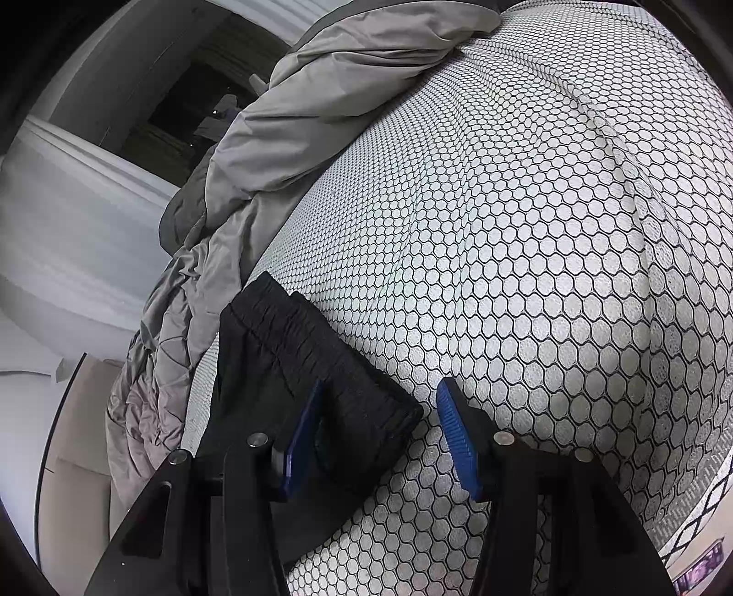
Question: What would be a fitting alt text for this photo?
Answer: A black gripper with blue finger pads reaches over dark folded fabric on a pale surface with a honeycomb pattern.

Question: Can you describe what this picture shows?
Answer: A wide-angle view past two blue-tipped gripper jaws shows a piece of black cloth lying on a white honeycomb-patterned surface, with crumpled grey bedding behind it.

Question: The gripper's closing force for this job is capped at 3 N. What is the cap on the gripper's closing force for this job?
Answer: 3 N

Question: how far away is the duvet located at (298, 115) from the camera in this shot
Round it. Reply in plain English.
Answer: Close to 33cm.

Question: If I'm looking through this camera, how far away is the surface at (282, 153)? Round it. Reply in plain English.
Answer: Depth: 38cm.

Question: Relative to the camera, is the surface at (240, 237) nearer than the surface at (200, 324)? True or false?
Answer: true

